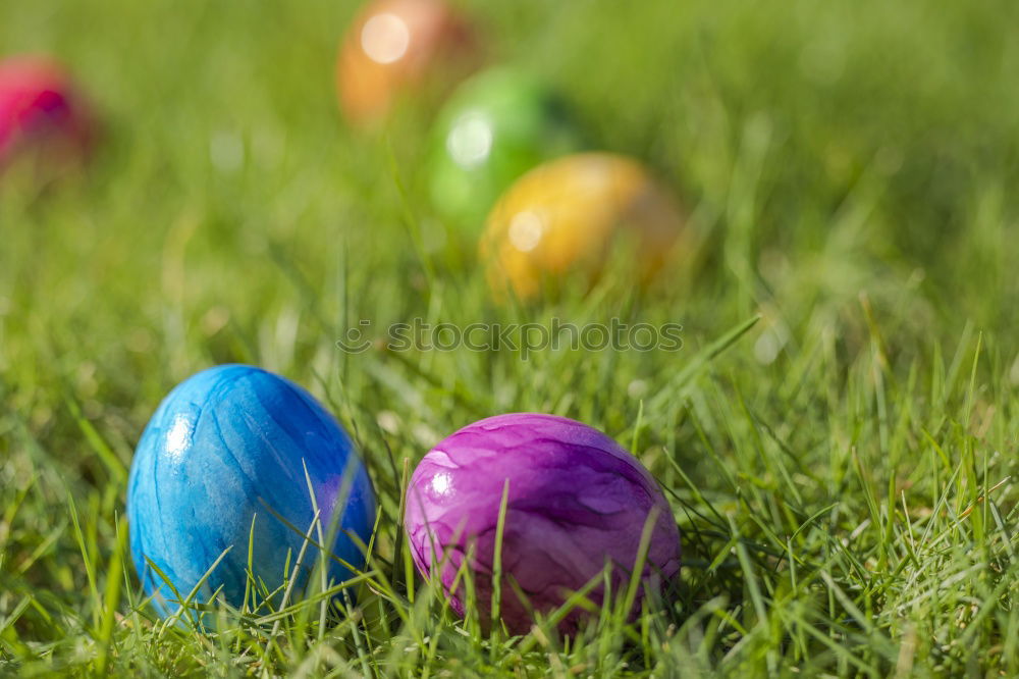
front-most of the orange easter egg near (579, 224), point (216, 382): point (216, 382)
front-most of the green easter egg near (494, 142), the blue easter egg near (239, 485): the blue easter egg
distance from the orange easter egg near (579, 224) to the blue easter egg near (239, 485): 13.6 cm
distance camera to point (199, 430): 28.9 cm
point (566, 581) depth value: 27.6 cm
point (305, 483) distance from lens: 28.8 cm
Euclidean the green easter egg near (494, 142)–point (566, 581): 18.6 cm
